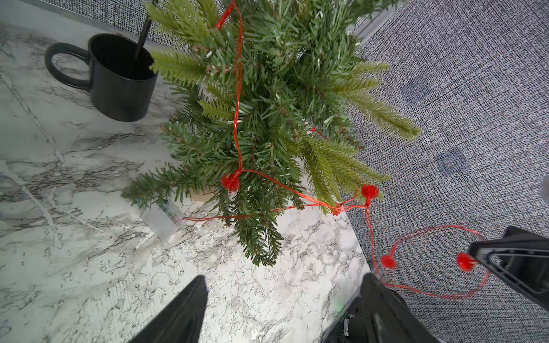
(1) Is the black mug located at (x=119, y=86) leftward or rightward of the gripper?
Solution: left
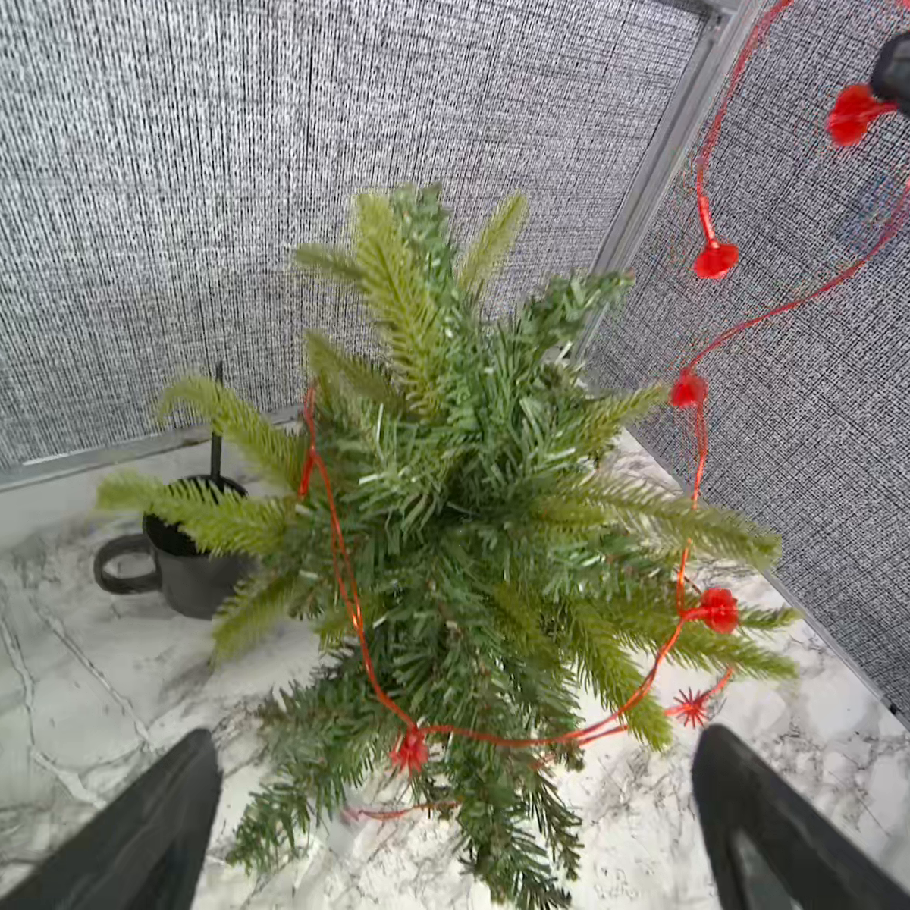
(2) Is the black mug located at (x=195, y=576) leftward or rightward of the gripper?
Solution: left
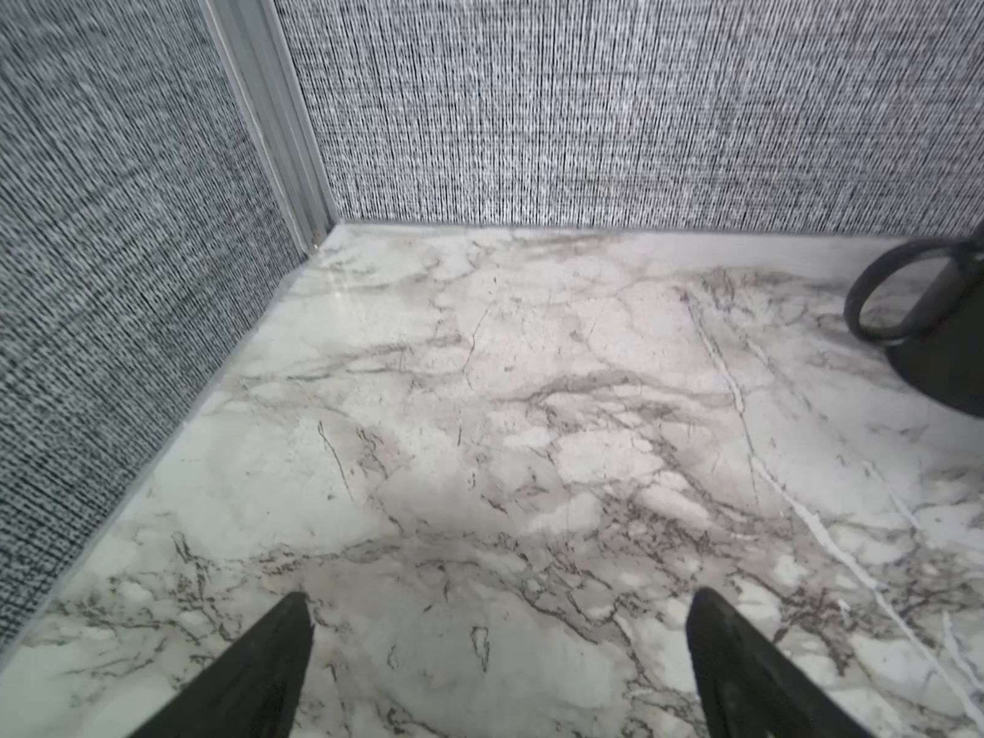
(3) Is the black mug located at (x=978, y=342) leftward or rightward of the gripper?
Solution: right
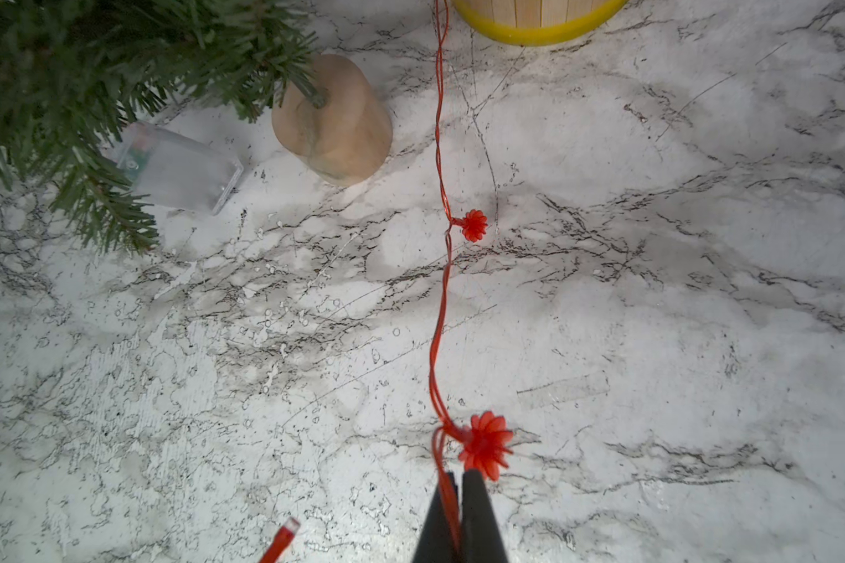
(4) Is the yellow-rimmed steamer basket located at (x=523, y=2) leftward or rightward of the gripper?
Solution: right
